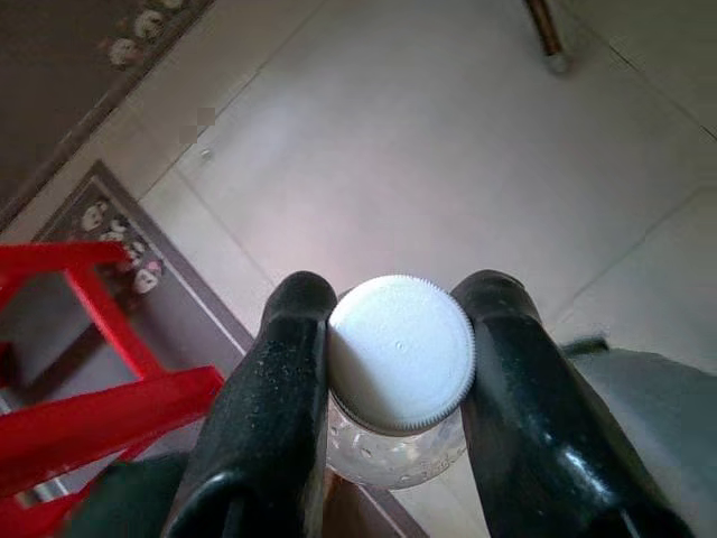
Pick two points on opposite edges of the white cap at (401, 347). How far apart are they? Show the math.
Physical span ≈ 2.7 cm
Edge pixels: (401, 276), (401, 434)
Span in the image = 434 - 276 = 158 px
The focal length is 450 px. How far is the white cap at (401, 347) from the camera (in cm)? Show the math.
Depth = focal length × physical span / span in the image = 450 × 2.7 / 158 = 7.7 cm
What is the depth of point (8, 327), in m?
0.835
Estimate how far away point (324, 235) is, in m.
0.706
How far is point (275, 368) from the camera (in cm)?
6.4
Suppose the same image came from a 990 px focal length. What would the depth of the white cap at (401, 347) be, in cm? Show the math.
Depth = focal length × physical span / span in the image = 990 × 2.7 / 158 = 16.9 cm
